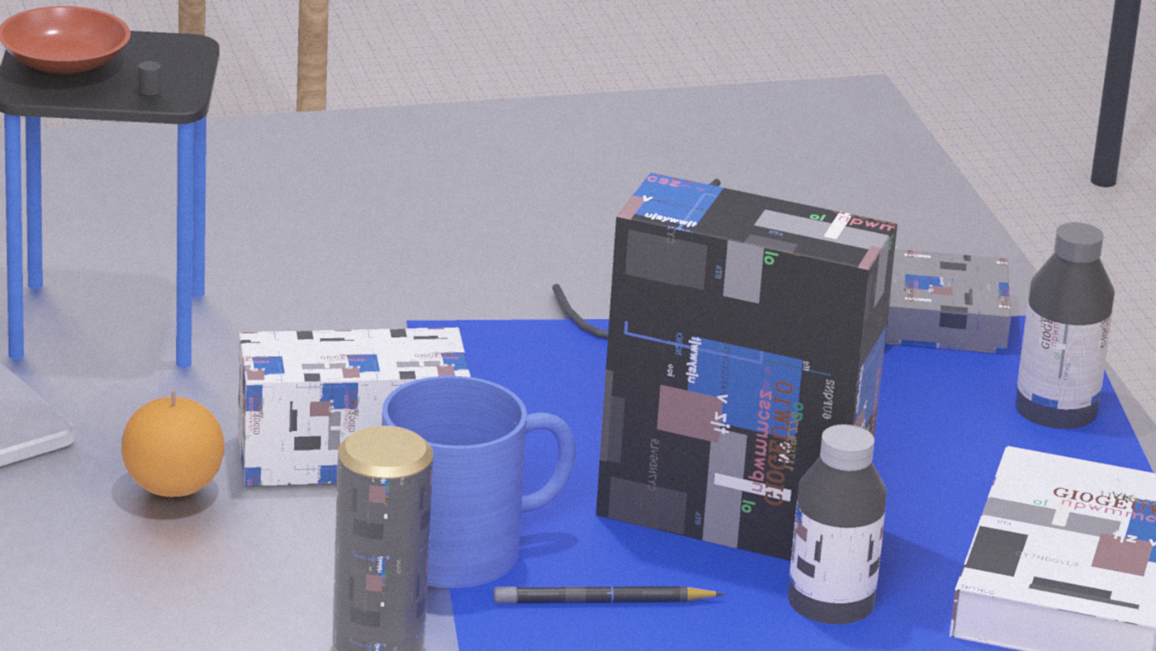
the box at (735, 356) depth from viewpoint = 2.25 metres.
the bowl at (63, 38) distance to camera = 2.44 metres.
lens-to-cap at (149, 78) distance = 2.38 metres.
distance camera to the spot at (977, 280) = 2.56 metres.
